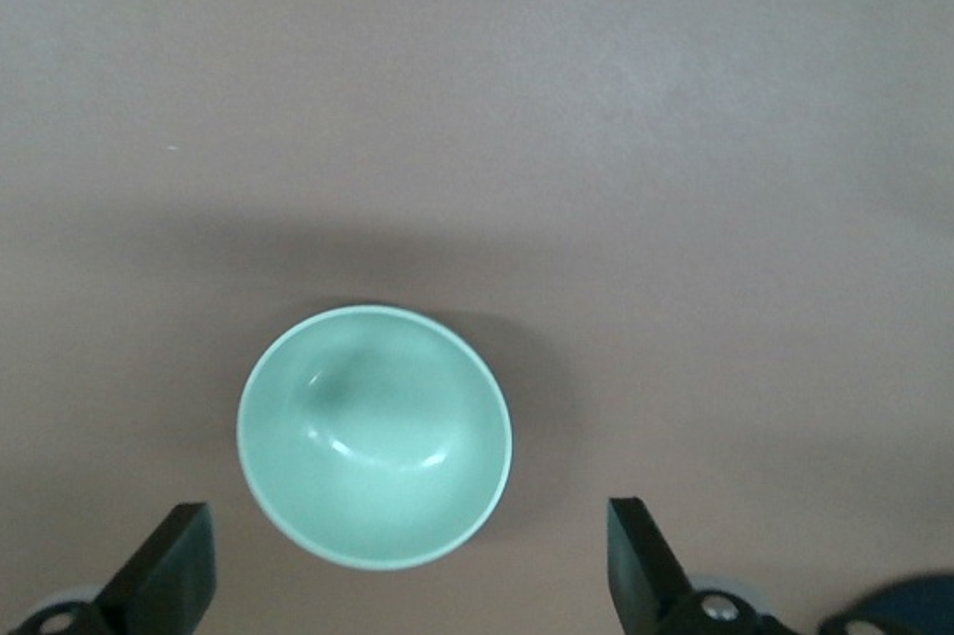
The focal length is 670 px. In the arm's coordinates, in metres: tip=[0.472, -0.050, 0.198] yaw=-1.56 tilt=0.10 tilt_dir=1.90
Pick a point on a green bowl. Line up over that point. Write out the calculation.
Green bowl: pixel (373, 422)
Where the gripper would land: (468, 319)
Gap right in the image: about -0.054 m
Gap up in the image: about -0.058 m
Image right, in the arm's axes = (cos(yaw), sin(yaw)) = (cos(-1.56), sin(-1.56)) = (0.011, -1.000)
Image up, in the arm's axes = (-sin(yaw), cos(yaw)) = (1.000, 0.011)
Move = gap right * image right + gap up * image up = -0.054 * (0.011, -1.000) + (-0.058) * (1.000, 0.011) = (-0.059, 0.053) m
Goal = tip + move = (0.472, -0.050) + (-0.059, 0.053) = (0.413, 0.003) m
Length of the move = sqrt((-0.059)^2 + 0.053^2) = 0.079 m
Lined up before the move (within 0.02 m)? 0.079 >= 0.02, so no
